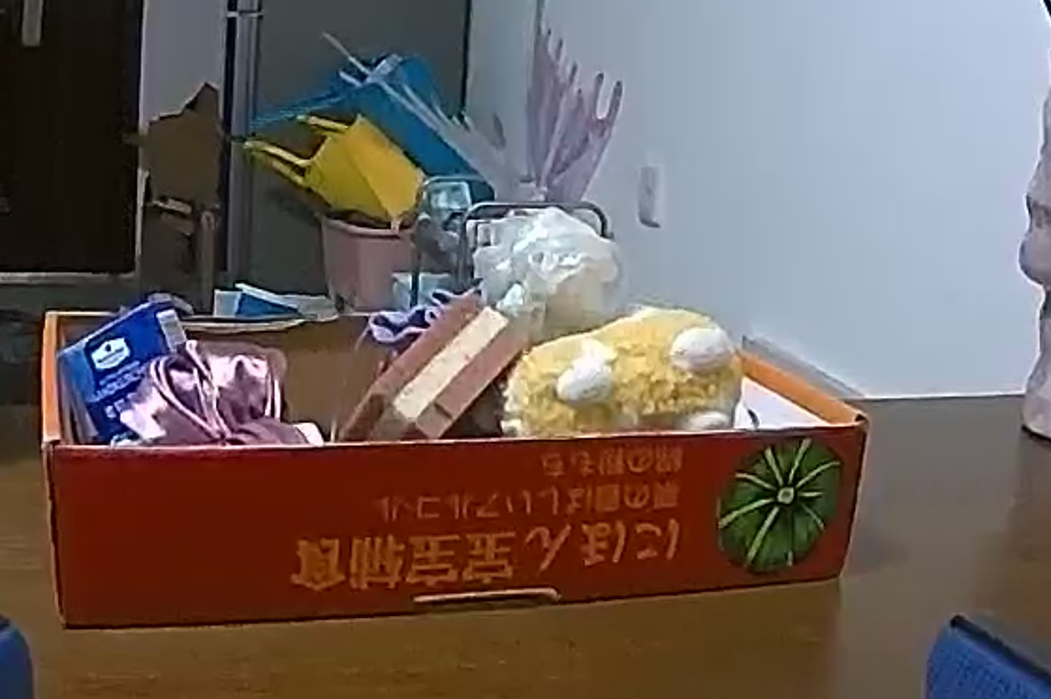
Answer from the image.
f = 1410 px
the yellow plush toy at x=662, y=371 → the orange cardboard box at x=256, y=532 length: 17.3 cm
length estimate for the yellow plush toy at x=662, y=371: 9.4 cm
